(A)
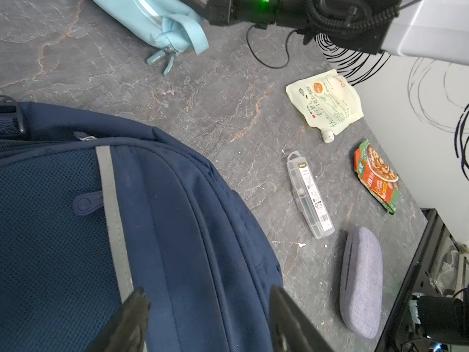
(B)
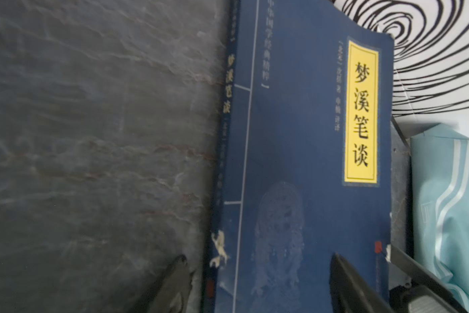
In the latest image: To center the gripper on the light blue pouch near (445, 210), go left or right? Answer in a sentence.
The lateral correction needed for the light blue pouch near (445, 210) is to the right.

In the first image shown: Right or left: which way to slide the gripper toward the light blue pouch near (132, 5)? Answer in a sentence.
To line up with the light blue pouch near (132, 5), the gripper must shift left.

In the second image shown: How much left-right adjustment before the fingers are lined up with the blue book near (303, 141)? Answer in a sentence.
Laterally, the blue book near (303, 141) lies away from the gripper tips by 1.0 inches right.

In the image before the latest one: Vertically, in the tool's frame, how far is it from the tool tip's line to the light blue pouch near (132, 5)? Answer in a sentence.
Relative to where the jaws point in the wrist view, the light blue pouch near (132, 5) is 5.3 inches up.

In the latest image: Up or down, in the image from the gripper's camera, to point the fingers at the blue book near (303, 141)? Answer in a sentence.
Pointing the TCP at the blue book near (303, 141) means moving it in the image up.

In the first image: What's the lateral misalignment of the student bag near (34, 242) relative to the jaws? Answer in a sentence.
The side-to-side move that centers the gripper on the student bag near (34, 242) is 4.4 inches left.

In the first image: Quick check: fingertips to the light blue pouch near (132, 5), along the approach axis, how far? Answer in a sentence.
The remaining forward travel before the fingers are even with the light blue pouch near (132, 5) is 13.1 inches.

